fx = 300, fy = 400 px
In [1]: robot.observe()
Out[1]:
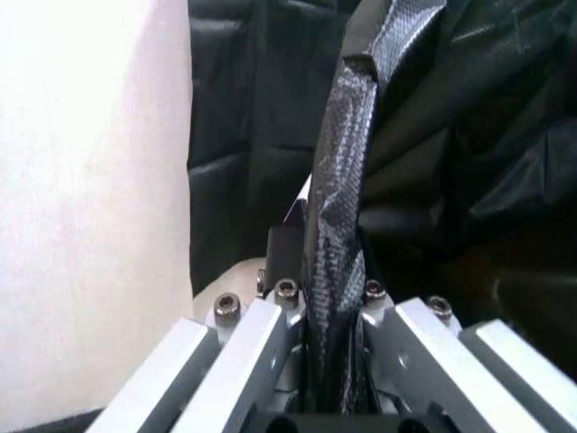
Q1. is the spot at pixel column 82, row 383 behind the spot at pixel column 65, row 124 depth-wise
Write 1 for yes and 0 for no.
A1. 1

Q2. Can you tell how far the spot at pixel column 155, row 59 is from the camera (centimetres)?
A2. 29.0

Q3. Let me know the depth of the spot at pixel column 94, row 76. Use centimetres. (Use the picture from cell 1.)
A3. 27.6

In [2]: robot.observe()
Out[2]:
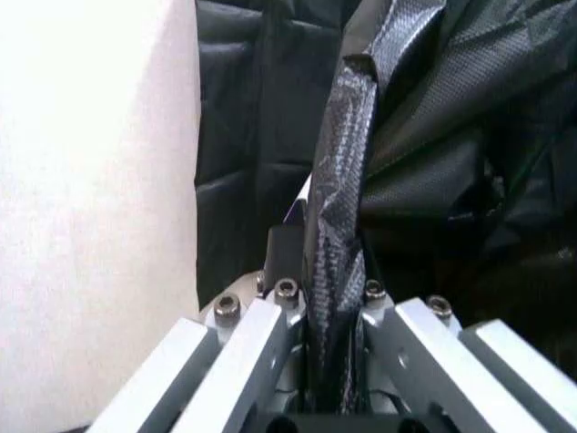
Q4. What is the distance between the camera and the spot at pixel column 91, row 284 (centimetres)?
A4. 33.1

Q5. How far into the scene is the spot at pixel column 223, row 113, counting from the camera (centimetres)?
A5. 27.6

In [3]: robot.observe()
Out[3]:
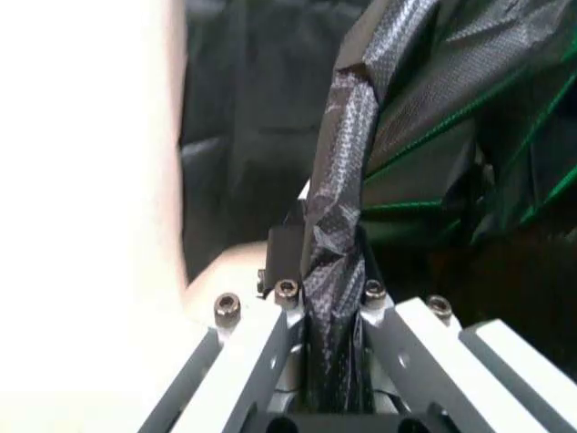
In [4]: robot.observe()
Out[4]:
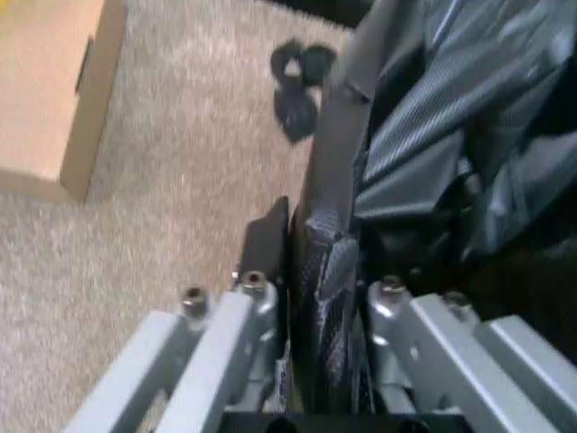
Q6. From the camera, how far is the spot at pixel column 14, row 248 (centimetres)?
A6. 27.7

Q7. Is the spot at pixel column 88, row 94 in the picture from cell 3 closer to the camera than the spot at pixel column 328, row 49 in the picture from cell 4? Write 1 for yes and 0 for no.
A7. 1

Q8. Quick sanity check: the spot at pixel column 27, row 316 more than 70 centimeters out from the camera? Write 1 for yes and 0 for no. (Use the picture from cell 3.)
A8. 0

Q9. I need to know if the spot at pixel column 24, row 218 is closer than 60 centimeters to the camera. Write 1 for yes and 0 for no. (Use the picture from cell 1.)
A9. 1

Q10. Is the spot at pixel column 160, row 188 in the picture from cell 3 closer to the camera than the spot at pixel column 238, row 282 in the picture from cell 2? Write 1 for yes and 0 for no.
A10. 1

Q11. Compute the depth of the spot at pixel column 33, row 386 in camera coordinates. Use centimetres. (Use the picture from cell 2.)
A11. 34.0

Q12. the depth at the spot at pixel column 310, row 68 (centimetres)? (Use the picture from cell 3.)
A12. 35.2

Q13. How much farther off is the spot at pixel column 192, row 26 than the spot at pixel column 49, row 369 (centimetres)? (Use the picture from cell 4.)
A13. 12.1

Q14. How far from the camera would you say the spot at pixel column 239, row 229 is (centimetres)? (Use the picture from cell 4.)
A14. 33.7

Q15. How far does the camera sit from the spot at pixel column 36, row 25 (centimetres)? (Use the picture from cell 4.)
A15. 27.0

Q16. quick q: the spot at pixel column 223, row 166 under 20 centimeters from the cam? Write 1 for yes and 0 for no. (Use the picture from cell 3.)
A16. 0

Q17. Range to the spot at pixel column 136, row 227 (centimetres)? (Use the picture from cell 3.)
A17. 32.3

